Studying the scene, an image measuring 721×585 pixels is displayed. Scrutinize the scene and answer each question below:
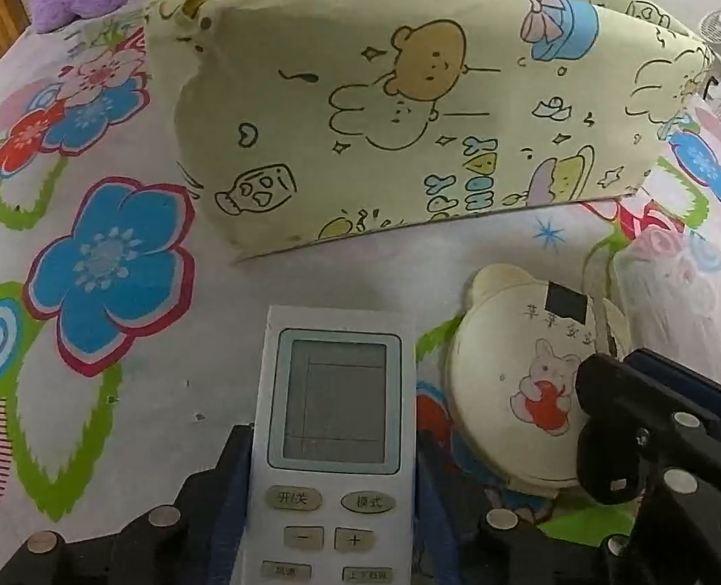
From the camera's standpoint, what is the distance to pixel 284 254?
0.506ft

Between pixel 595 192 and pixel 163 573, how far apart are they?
0.204 meters

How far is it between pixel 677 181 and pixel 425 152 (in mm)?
199

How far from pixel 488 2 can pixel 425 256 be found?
3.80 inches

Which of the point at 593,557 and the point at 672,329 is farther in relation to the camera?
the point at 672,329

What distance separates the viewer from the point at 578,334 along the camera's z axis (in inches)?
5.39

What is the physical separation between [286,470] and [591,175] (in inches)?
6.29

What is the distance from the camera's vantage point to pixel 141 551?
0.191 ft

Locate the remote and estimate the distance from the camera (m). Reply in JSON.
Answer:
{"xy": [334, 507], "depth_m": 0.095}

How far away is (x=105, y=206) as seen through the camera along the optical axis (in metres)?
0.165

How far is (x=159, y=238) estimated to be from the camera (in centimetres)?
15.7

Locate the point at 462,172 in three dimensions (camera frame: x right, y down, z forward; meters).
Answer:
(0.034, -0.041, 0.135)

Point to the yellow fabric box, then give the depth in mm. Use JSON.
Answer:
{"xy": [427, 124], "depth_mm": 111}

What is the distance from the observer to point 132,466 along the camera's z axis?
0.113 metres

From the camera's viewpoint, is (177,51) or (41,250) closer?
(177,51)

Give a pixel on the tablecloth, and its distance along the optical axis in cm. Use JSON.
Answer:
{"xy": [105, 384], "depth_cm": 12.6}

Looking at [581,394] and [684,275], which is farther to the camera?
[684,275]

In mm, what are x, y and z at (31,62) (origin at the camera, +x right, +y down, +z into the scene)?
(-291, -222, 254)

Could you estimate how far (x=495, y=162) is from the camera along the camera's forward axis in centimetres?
13.3

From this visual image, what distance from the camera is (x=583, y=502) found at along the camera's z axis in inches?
4.49
